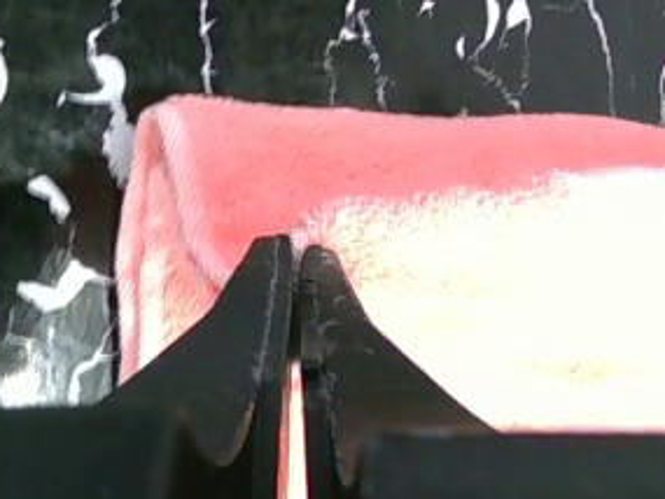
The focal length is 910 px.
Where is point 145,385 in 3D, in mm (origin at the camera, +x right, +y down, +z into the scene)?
(-18, 13, 88)

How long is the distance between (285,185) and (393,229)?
0.080 ft

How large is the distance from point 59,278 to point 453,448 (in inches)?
7.12

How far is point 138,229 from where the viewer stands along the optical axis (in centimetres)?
19.4

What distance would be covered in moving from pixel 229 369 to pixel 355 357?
0.014 meters

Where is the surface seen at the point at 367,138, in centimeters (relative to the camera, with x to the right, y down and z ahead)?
(0.7, -2.4, 19.5)

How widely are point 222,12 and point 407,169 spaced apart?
0.063 meters

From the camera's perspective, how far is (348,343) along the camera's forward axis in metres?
0.102

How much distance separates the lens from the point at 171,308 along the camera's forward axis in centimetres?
19.2

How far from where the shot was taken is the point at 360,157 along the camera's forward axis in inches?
7.56

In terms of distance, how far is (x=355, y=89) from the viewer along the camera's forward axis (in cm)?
23.9

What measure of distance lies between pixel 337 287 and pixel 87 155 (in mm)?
101

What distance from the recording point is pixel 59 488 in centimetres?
3.3

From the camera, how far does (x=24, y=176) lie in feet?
0.643

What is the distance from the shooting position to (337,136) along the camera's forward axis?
0.629 ft

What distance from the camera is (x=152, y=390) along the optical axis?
0.285ft

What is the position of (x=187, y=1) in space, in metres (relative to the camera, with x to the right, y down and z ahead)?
(-0.034, -0.059, 0.211)
